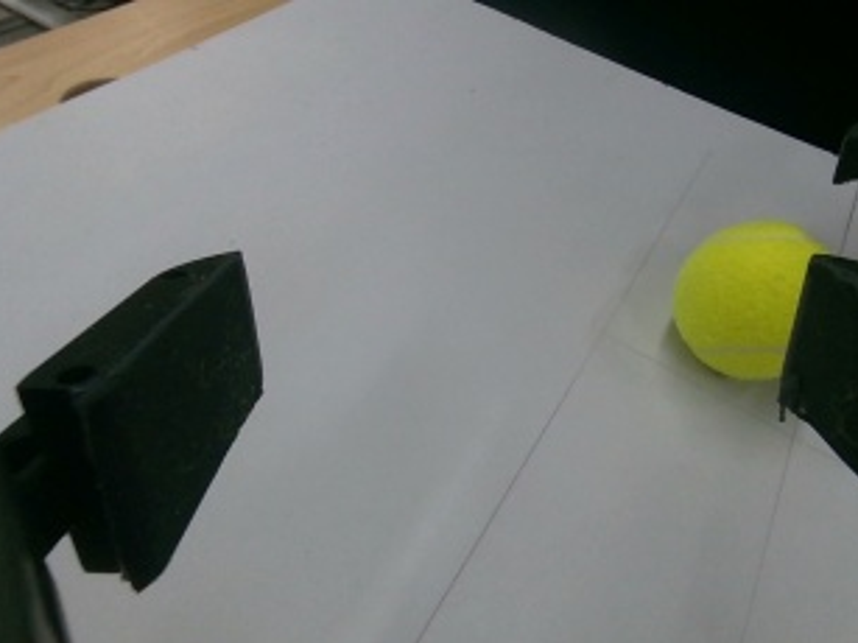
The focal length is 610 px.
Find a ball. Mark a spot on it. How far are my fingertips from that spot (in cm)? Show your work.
Where the fingertips would meet: pixel (509, 309), depth: about 10.8 cm
Ball: pixel (744, 297), depth: about 23.2 cm
Forward = object depth - fingertip depth = 23.2 - 10.8 = 12.4 cm
Right of the fingertips: about 9.6 cm
Down from the fingertips: about -1.0 cm
Straight-line distance = sqrt(forward^2 + right^2 + down^2) = sqrt(12.4^2 + 9.6^2 + (-1.0)^2) = 15.7 cm
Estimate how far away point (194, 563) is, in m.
0.189
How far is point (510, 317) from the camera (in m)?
0.275
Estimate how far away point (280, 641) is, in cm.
18.0
